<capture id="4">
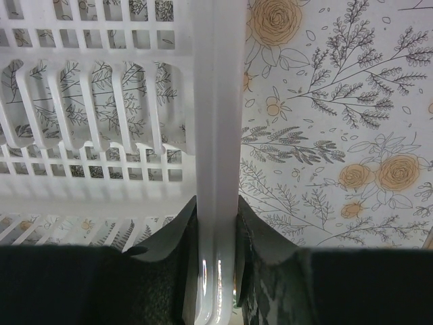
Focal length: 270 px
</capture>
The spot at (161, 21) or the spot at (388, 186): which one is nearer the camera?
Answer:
spot at (161, 21)
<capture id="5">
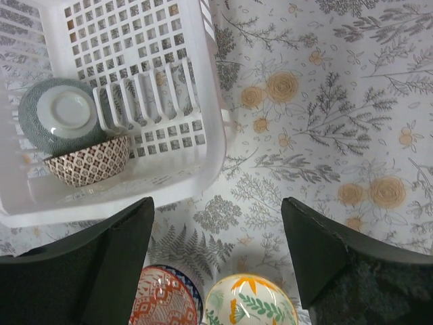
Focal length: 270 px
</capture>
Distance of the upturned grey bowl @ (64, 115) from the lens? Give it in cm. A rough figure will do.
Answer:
34
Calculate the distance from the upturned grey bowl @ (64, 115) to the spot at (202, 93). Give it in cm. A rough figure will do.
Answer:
22
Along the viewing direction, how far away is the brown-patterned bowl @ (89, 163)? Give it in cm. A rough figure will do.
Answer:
32
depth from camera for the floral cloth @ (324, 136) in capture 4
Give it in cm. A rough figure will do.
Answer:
24
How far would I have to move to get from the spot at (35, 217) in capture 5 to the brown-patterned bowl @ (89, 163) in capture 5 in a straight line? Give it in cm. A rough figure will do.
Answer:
9
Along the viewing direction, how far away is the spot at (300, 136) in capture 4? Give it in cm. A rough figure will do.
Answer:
24
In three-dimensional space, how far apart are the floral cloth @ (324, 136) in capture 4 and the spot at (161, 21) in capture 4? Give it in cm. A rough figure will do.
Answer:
17
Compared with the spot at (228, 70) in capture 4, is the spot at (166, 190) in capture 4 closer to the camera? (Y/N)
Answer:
N
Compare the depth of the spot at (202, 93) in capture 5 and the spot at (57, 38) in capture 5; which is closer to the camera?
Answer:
spot at (202, 93) in capture 5
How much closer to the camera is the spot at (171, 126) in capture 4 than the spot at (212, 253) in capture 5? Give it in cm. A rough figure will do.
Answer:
16
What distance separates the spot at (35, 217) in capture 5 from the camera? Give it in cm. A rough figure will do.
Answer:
31
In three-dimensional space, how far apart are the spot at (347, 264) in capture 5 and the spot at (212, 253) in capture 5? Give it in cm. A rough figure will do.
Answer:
35
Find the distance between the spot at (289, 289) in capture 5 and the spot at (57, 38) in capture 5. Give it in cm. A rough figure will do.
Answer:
53
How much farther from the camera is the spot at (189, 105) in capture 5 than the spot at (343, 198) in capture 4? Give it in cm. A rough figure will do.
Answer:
12
